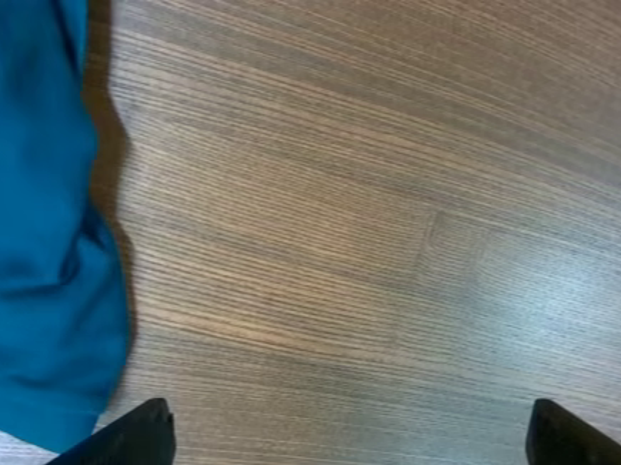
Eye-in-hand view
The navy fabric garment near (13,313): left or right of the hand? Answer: left
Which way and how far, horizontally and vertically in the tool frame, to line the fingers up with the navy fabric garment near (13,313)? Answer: left by 13.9 cm, then down by 3.1 cm
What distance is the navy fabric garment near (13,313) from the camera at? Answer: about 18.8 cm
